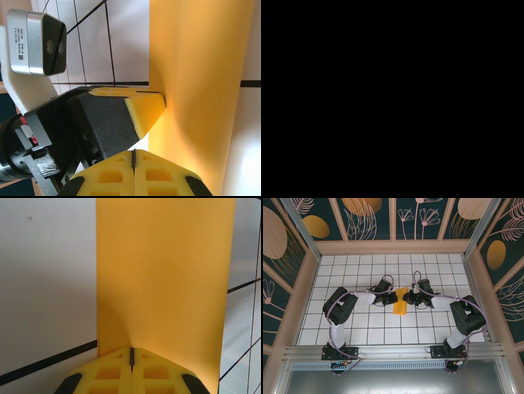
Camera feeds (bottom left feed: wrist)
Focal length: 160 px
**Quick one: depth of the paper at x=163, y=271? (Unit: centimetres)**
Roughly 10.3 cm.

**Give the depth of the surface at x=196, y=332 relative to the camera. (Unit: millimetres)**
Roughly 136 mm.

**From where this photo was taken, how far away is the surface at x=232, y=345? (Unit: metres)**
Roughly 0.192 m.

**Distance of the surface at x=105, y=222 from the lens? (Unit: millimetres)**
Roughly 76 mm.

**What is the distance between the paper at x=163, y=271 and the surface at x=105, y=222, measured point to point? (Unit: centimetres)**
Roughly 4.6 cm.

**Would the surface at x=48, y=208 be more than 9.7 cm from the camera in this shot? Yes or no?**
No.

